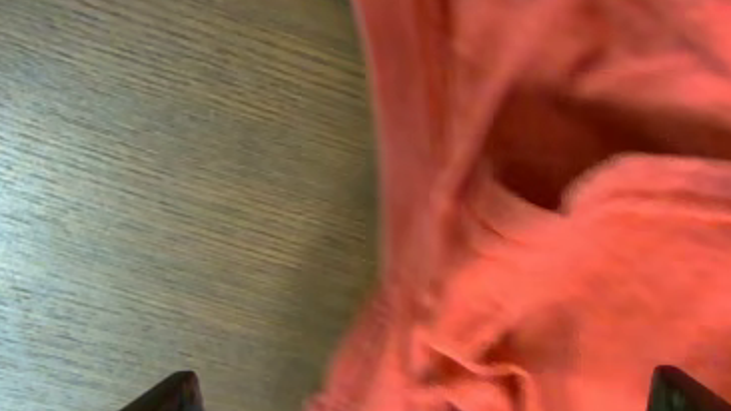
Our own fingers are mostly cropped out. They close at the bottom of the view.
Please give the horizontal and the vertical move that line up the jaws with the orange-red fabric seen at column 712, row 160. Measure in inches. Leave out the unit. Positive means right and down.
(2.9, -0.1)
Give me the depth of the orange-red fabric. Measure in inches. Leave out the unit.
6.6
